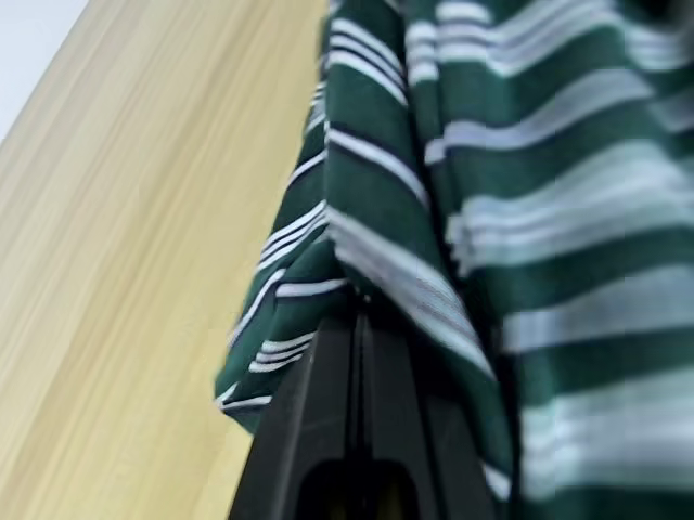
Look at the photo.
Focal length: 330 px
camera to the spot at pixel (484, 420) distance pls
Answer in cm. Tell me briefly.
Depth: 6.8 cm.
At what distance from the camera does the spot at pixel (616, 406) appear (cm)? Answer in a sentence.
It's 7.0 cm away.
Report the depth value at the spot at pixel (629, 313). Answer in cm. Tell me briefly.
Approximately 7.4 cm.
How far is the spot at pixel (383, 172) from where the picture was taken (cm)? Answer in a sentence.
The camera is 7.6 cm from the spot at pixel (383, 172).
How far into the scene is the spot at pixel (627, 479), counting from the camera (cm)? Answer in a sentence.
The depth is 6.4 cm.
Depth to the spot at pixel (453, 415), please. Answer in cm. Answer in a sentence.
I'd estimate 6.1 cm.
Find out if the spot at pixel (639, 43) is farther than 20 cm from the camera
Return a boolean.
False
